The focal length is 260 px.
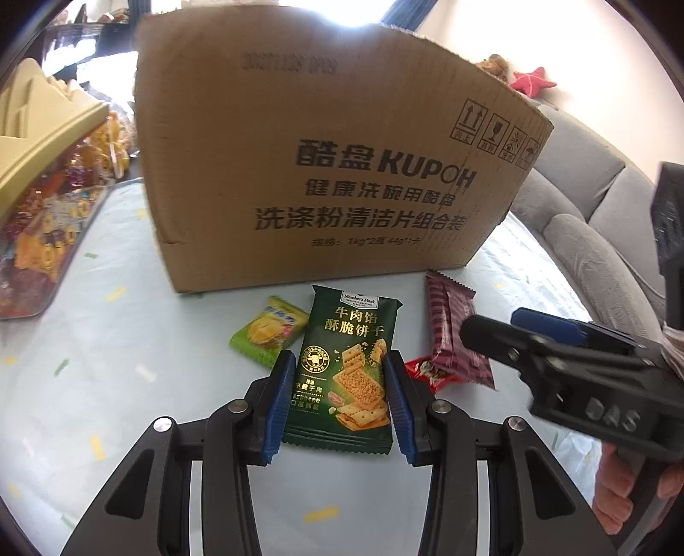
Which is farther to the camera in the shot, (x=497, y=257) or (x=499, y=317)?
(x=497, y=257)

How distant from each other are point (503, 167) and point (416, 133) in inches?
2.88

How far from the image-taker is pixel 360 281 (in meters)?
0.181

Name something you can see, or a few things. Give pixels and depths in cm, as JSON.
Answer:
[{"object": "green cracker packet", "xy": [349, 364], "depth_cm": 11.5}]

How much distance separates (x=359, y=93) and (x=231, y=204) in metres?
0.071

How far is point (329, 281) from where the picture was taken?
0.570 ft

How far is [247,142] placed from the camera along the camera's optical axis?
8.5 centimetres

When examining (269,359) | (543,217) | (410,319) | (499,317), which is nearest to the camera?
(269,359)

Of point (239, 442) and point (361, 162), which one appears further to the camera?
point (361, 162)

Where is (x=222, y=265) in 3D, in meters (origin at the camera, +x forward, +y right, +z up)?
(0.132, -0.063, 0.014)

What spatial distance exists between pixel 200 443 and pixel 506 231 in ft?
1.277

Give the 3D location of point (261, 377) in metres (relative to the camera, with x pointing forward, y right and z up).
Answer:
(0.124, -0.039, -0.043)

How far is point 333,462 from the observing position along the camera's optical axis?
0.340 ft

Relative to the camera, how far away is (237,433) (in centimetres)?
6.4

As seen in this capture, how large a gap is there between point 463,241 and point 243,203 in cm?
15.6

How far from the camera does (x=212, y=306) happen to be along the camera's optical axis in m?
0.142

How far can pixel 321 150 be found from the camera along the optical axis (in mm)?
97

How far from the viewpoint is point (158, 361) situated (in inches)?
4.43
